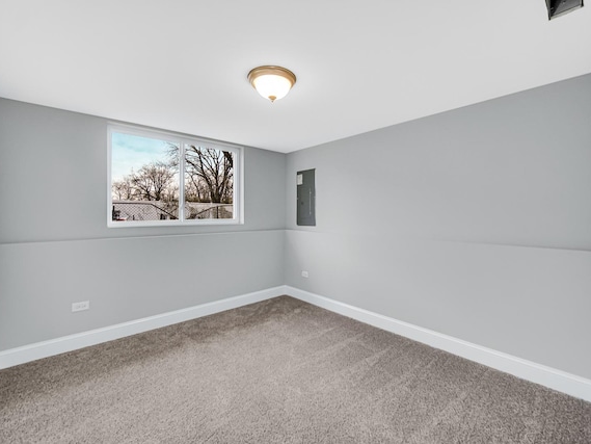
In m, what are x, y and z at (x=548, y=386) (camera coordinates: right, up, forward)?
(1.97, -1.27, 2.19)

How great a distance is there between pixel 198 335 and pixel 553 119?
3852mm

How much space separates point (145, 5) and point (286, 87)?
3.22 ft

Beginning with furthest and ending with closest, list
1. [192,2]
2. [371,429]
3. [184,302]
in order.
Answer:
[184,302], [371,429], [192,2]

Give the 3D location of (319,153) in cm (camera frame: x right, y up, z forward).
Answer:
(35, 101, 422)

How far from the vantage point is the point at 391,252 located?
10.8 feet

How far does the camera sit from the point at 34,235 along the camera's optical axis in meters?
2.76

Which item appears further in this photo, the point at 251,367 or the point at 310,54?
the point at 251,367

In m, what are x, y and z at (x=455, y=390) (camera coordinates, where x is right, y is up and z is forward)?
(1.22, -1.29, 2.18)

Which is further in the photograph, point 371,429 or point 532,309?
point 532,309

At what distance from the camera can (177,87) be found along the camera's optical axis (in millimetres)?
2374

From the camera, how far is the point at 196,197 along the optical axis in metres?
3.96

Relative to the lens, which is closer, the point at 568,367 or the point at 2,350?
the point at 568,367

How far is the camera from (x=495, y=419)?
1.87 meters

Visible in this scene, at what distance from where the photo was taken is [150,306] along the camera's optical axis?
3.41 m

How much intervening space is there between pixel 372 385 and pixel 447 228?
165cm

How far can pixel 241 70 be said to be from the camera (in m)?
2.09

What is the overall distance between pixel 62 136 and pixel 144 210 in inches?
41.6

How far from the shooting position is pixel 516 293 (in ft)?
7.81

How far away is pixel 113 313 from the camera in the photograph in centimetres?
315

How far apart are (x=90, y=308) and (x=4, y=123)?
73.5 inches

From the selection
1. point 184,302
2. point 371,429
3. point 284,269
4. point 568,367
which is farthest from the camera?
point 284,269

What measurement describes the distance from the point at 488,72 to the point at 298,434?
2.77 metres
